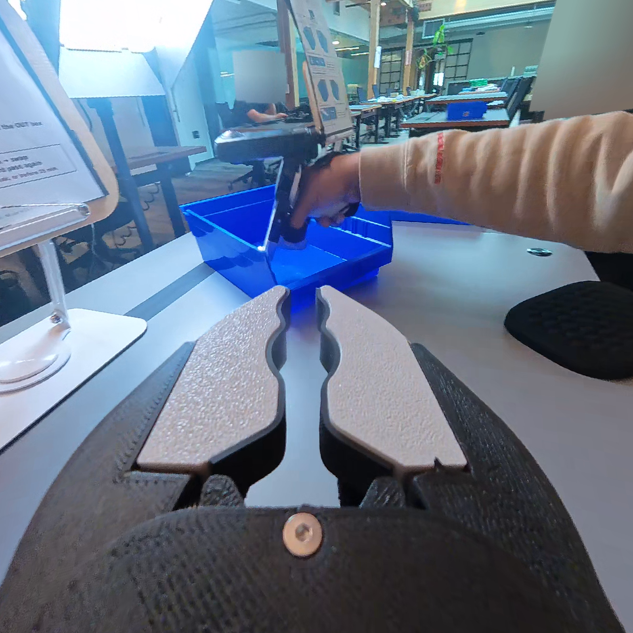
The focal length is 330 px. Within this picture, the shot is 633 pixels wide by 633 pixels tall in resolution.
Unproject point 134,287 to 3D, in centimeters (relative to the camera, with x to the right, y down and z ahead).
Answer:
(-30.3, -4.8, 52.3)

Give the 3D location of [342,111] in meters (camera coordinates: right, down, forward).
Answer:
(0.087, -0.737, 1.162)

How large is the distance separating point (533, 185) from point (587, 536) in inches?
11.32

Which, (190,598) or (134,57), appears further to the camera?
(134,57)

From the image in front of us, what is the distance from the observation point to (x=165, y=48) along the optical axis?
547 mm

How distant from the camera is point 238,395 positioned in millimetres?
78

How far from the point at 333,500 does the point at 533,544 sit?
0.208 metres

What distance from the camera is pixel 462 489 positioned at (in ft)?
0.202

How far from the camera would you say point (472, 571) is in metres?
0.048

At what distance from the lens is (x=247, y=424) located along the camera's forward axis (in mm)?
71

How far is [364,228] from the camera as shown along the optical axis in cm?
50.8

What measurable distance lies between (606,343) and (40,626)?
442 mm

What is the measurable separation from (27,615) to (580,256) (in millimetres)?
701

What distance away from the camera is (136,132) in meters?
4.259

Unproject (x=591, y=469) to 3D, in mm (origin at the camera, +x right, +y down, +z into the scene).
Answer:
(203, 114, 252)

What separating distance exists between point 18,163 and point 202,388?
378mm

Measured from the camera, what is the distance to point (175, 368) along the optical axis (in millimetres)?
85

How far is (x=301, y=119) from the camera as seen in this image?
2803 millimetres

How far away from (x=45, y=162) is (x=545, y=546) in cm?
45.4
